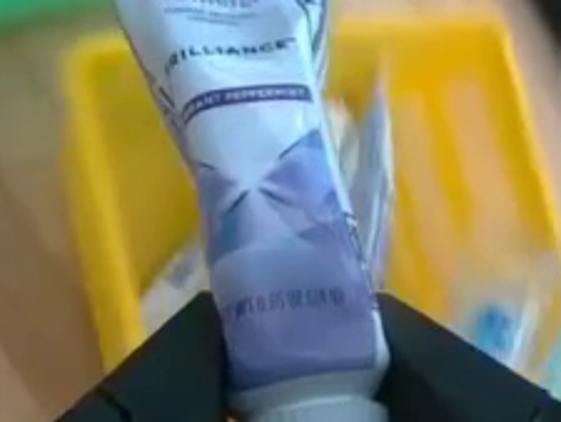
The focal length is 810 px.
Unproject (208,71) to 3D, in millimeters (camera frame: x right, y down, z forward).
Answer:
(-9, -16, 94)

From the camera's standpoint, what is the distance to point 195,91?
93 mm

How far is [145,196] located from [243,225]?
160mm

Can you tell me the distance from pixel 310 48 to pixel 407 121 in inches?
7.38

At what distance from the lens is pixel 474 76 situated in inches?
10.75

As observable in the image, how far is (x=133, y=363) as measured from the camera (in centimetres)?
8.1

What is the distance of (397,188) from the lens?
290 mm

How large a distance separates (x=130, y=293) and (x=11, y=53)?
0.095 meters

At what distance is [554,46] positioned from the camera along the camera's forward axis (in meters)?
0.373

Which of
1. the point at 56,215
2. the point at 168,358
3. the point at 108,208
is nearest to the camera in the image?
the point at 168,358

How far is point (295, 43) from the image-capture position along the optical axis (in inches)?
3.88

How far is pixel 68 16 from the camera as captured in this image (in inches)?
9.61

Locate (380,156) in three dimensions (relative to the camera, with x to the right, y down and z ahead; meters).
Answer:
(0.032, -0.018, 0.264)

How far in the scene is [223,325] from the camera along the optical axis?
0.091 meters

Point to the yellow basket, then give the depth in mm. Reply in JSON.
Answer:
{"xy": [95, 206], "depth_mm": 187}

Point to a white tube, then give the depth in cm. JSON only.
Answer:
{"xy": [253, 128], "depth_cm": 9.2}

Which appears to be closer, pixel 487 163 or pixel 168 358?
pixel 168 358

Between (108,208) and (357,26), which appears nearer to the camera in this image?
(108,208)

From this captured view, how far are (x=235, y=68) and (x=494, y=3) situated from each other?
0.965 ft
